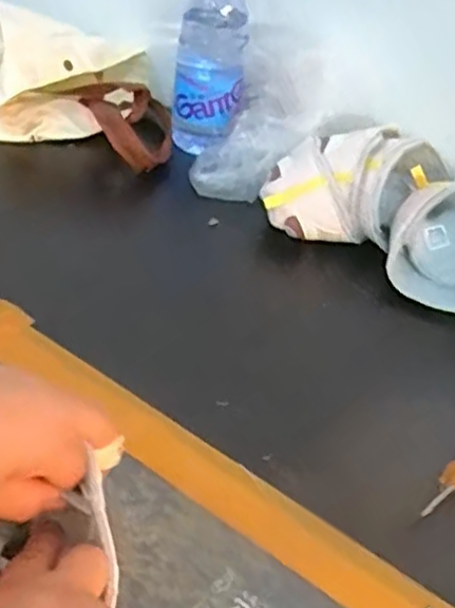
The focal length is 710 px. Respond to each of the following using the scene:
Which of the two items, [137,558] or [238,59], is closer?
[137,558]

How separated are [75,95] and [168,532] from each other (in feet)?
1.61

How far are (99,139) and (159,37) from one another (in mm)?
164

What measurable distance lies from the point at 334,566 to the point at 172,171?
0.46 m

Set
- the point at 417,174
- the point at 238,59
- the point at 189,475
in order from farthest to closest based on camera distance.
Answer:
the point at 238,59 → the point at 417,174 → the point at 189,475

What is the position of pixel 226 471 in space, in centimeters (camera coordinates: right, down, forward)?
(-0.1, 10.8, 45.8)

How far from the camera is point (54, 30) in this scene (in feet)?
2.48

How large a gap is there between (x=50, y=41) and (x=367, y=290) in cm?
41.4

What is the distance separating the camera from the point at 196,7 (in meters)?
0.72

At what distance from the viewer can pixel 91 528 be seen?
1.196 feet

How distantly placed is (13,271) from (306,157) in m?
0.29

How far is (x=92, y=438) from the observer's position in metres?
0.39

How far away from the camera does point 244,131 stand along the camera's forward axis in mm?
712

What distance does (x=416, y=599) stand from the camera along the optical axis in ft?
1.33

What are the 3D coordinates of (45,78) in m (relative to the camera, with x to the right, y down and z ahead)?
(-0.189, -0.234, 0.746)

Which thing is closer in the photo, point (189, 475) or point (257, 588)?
point (257, 588)

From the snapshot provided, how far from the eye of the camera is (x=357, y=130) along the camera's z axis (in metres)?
0.70

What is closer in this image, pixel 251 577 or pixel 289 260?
pixel 251 577

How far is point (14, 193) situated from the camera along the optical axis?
2.371 ft

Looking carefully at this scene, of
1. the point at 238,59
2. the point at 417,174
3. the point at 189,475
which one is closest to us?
the point at 189,475

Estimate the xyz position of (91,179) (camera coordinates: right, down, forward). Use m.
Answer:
(-0.141, -0.128, 0.740)

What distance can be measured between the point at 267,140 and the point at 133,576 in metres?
0.46

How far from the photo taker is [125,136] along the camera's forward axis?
0.74 m
